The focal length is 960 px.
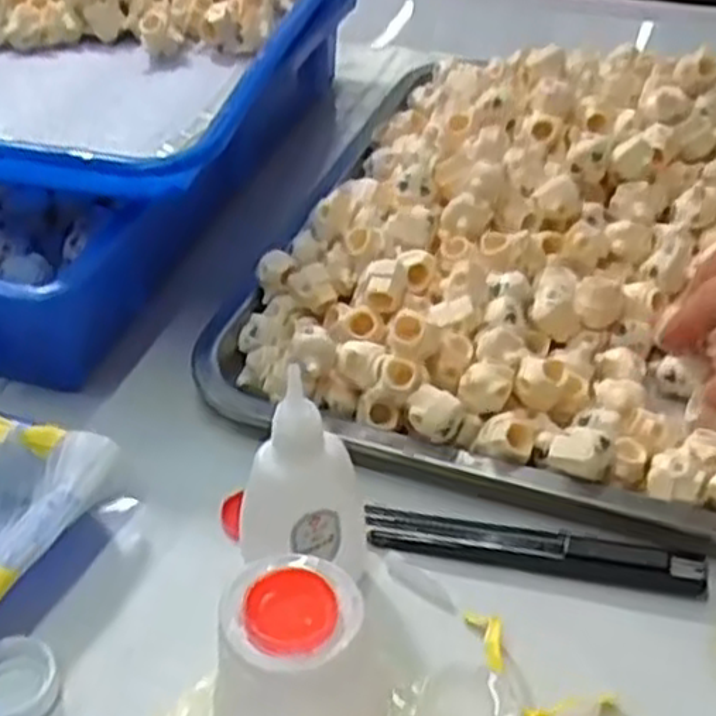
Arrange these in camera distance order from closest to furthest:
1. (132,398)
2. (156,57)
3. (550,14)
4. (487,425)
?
(487,425) → (132,398) → (156,57) → (550,14)

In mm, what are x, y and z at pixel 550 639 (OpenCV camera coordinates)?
(66, 96, 329)

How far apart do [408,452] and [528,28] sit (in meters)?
0.578

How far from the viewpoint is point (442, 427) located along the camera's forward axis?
14.66 inches

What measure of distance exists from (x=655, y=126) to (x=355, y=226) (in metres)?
0.164

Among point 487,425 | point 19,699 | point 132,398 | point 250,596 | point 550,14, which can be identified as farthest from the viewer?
point 550,14

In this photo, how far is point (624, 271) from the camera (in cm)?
46.1

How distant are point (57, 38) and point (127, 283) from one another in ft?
0.597

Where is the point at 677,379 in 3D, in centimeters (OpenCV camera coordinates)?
(13.1, 1.0, 41.3)

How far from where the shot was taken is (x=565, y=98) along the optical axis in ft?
1.698

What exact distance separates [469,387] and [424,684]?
121 millimetres

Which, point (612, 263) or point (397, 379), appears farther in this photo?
point (612, 263)

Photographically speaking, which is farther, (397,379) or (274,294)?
(274,294)

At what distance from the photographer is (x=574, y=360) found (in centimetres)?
41.1

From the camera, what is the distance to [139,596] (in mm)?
340

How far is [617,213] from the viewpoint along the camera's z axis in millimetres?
472

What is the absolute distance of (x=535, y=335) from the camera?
0.423 m

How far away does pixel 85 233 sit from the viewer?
1.439ft

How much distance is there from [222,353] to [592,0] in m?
0.503

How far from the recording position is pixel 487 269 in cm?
43.8

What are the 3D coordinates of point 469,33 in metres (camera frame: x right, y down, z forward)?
(0.094, -0.278, 0.881)

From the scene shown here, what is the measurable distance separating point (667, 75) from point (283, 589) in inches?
14.76

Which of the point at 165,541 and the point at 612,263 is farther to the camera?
the point at 612,263
